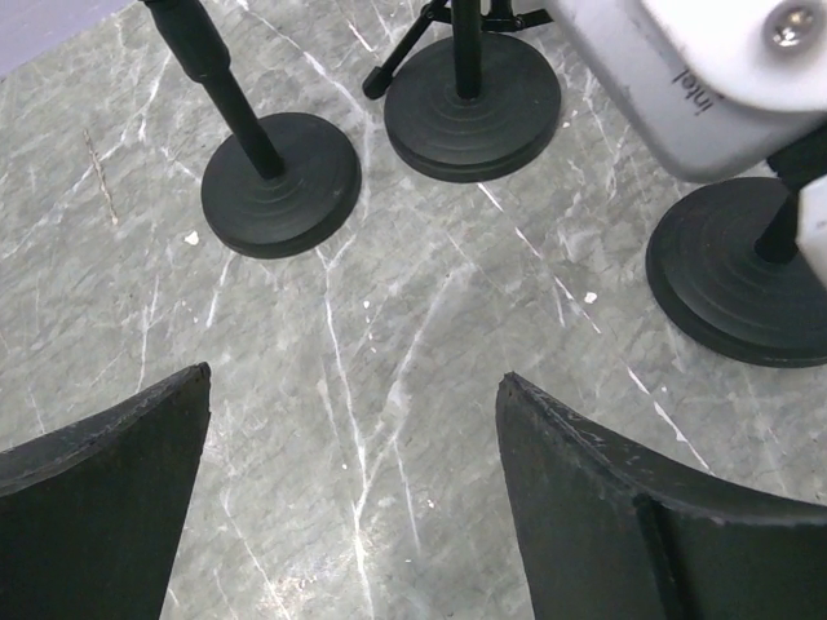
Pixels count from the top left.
the small tripod located at (x=504, y=25) left or right of hand: right
the pole located at (x=177, y=29) sideways distance from gripper: 8.7 centimeters to the left
the pole located at (x=177, y=29) axial distance ahead of gripper: 18.1 centimeters
jaw tips to the small tripod located at (x=504, y=25) forward along the approach axis: 31.0 centimeters
